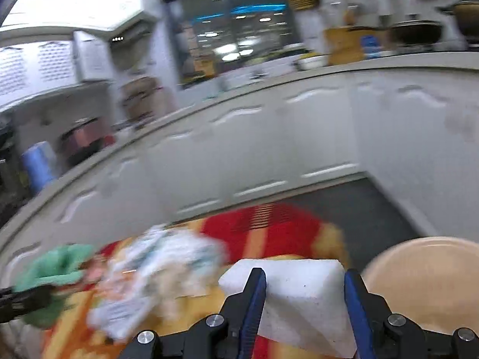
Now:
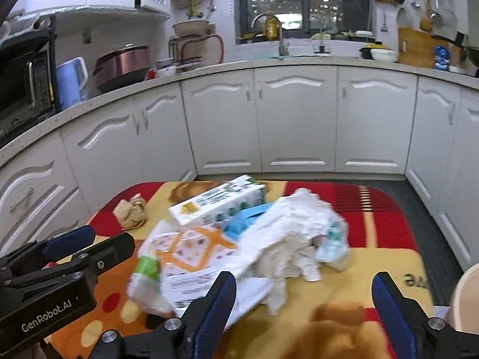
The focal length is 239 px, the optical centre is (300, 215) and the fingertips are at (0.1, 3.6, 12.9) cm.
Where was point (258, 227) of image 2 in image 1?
[149, 263]
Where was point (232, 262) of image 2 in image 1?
[134, 289]
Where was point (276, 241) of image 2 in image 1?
[155, 271]
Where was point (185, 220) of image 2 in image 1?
[116, 267]
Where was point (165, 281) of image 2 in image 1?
[105, 309]
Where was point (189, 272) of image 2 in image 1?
[119, 300]
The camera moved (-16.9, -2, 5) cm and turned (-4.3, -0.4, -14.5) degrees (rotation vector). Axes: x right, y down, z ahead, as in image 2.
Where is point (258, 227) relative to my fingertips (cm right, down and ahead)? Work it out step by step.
In image 1: (149, 263)
Lens distortion: too large to triangulate
Depth by eye ≈ 22.7 cm
Right of the camera = (x − centre x) × depth ÷ focal length = (258 − 300) × 22.7 ÷ 239 = -4.0 cm
Down from the camera = (y − centre y) × depth ÷ focal length = (227 − 215) × 22.7 ÷ 239 = 1.1 cm
Offset = (right, down, depth) − fingertips = (-4.0, 1.1, 22.7) − (0.1, 3.6, 12.9) = (-4.1, -2.5, 9.8) cm
Between the fingers? no
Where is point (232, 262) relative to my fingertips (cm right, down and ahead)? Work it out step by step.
In image 1: (134, 289)
Lens distortion: too large to triangulate
Depth by eye ≈ 20.0 cm
Right of the camera ≈ -5.9 cm
Down from the camera ≈ 4.1 cm
Offset = (right, down, depth) − fingertips = (-5.9, 4.1, 20.0) − (0.1, 3.6, 12.9) = (-6.0, 0.5, 7.1) cm
Between the fingers? no
